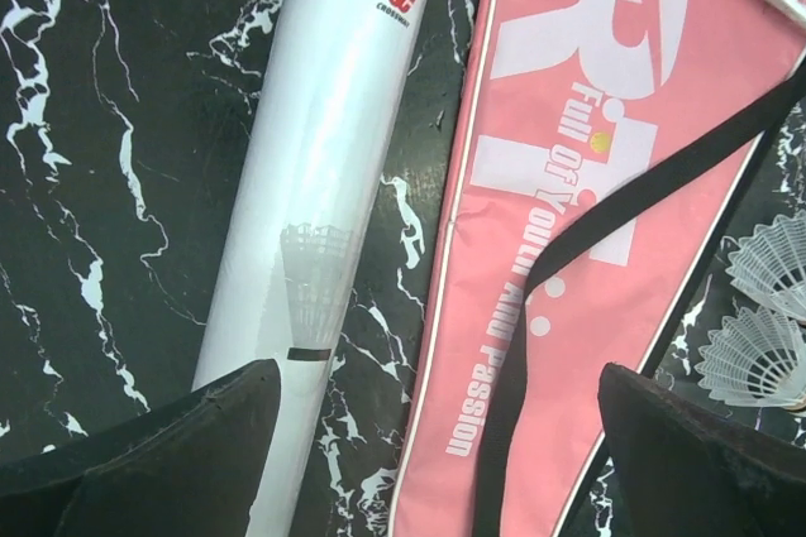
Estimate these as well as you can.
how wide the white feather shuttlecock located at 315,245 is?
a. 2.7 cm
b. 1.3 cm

a.

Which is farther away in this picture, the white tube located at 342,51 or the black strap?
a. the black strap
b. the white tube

a.

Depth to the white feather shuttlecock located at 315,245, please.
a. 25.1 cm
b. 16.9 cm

a.

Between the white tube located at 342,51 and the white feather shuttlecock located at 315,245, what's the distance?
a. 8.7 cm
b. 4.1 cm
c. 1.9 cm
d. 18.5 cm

a.

